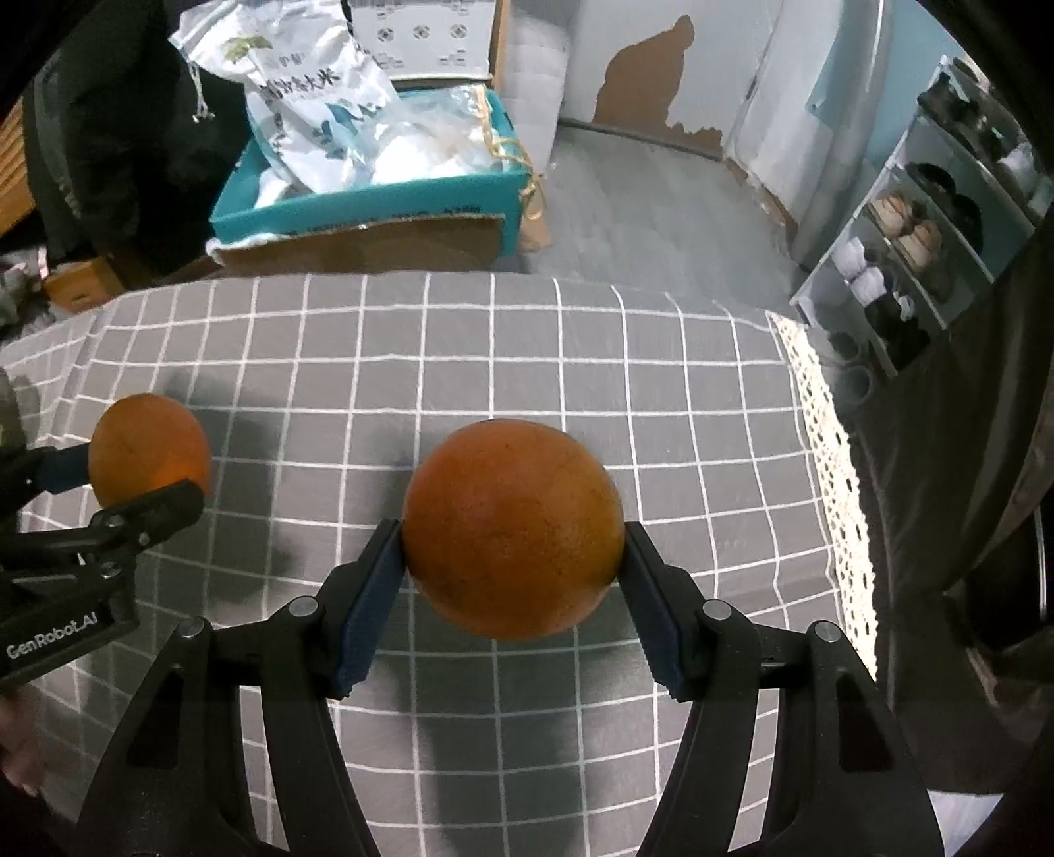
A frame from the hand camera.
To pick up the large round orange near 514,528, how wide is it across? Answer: 2.3 inches
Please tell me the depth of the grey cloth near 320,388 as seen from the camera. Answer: 8.7 inches
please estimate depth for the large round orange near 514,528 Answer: 3.5 inches
